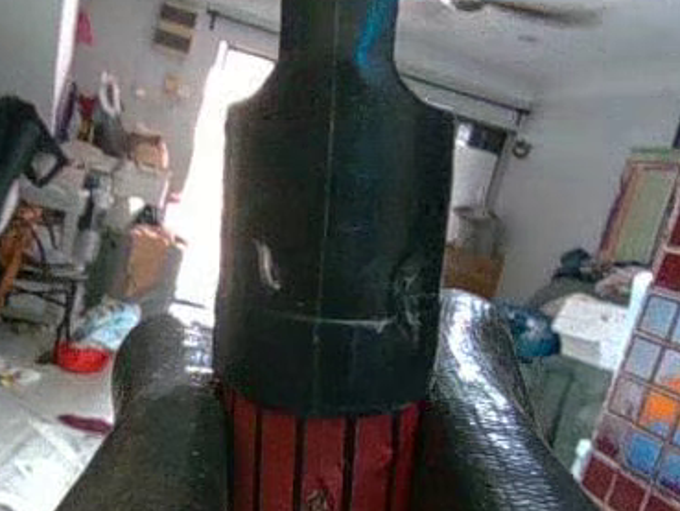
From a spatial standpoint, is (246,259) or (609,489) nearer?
(246,259)

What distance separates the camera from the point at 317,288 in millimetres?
68

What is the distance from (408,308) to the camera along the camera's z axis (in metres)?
0.071

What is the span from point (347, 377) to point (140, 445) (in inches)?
0.78

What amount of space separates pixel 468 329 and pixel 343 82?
34mm

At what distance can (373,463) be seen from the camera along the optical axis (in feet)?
0.236

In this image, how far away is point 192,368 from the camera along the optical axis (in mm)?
76

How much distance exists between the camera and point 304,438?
0.229ft

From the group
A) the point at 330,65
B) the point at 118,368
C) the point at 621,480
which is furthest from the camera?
the point at 621,480

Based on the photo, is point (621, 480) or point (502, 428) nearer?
point (502, 428)

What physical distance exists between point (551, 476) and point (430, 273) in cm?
2.1

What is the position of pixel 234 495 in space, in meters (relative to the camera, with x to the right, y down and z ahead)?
(-0.010, 0.024, 0.072)

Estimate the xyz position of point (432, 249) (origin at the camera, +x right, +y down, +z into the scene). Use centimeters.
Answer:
(0.8, 0.0, 7.1)

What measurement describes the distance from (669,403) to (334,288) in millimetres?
870

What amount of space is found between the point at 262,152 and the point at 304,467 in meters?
0.030

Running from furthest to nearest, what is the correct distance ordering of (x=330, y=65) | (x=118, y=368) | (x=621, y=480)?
(x=621, y=480), (x=118, y=368), (x=330, y=65)

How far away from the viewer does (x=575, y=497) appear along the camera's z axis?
62 millimetres

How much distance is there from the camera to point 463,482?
0.067m

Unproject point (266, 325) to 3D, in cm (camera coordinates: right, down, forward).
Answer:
(-0.7, 0.7, 6.9)

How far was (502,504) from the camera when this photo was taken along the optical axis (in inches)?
2.45

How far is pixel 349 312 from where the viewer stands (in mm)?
68

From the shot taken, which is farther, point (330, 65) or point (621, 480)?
point (621, 480)
